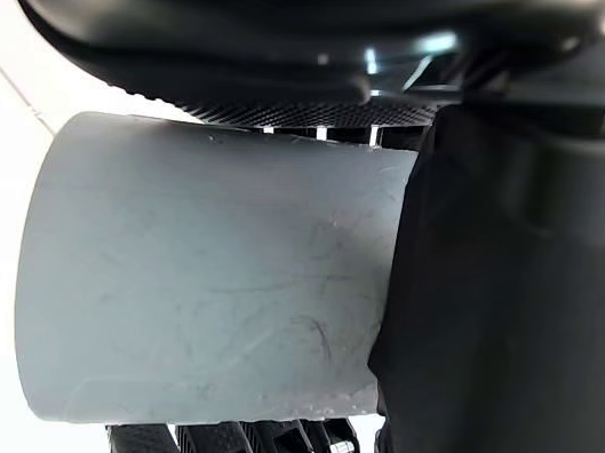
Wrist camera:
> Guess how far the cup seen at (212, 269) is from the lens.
6.3 centimetres.
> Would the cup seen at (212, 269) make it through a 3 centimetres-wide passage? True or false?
False.
